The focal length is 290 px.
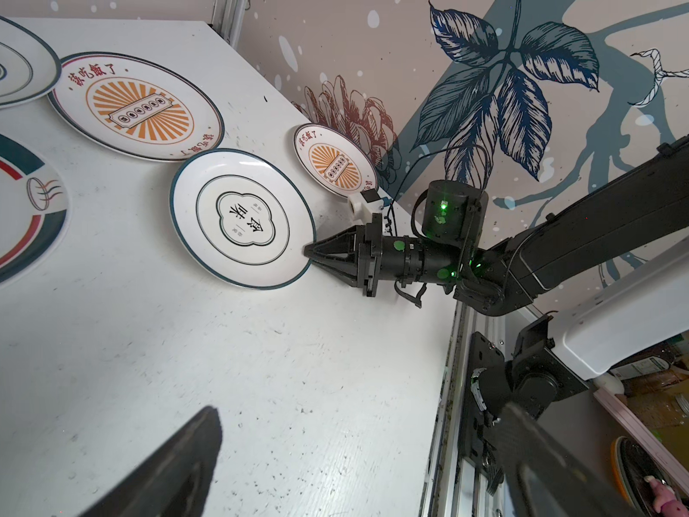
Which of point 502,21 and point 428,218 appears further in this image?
point 502,21

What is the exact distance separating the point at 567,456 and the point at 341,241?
0.342 metres

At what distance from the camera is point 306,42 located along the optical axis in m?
0.576

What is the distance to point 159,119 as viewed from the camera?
0.391 m

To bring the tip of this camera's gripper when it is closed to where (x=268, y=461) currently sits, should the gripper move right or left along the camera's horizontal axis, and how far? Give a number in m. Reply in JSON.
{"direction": "left", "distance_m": 0.071}

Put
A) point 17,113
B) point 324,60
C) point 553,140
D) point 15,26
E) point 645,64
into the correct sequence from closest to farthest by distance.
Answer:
point 17,113 → point 15,26 → point 645,64 → point 553,140 → point 324,60

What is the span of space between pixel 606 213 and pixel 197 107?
1.691ft

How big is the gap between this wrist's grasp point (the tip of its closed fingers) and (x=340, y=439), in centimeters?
24.6

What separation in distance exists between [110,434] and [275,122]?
1.536ft

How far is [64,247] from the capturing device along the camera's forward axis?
0.895ft

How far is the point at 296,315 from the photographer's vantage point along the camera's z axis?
1.158ft

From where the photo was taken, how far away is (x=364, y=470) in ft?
0.987

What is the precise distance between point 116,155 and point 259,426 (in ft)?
1.052

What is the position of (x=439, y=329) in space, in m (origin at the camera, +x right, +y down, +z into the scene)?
(0.156, 0.108, 0.469)

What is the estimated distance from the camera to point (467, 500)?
0.338 m

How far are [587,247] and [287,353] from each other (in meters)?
0.315

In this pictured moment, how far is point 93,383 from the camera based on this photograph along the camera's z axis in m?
0.236

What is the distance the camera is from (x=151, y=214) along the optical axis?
328 mm

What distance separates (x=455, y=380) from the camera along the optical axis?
0.425m

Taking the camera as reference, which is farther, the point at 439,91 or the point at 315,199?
the point at 439,91

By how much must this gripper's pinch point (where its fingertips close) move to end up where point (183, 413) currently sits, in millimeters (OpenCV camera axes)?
(-138, 72, 158)

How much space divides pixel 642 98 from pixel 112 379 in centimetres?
71.1

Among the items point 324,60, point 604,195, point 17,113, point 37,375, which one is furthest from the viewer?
point 324,60

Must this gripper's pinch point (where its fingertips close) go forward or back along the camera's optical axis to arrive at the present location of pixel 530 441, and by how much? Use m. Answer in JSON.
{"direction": "back", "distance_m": 0.018}

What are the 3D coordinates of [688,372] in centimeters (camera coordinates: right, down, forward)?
(70.4, 21.7, 56.0)

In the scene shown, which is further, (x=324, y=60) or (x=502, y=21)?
(x=324, y=60)

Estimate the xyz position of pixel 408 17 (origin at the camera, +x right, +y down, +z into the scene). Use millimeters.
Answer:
(109, -379, 475)
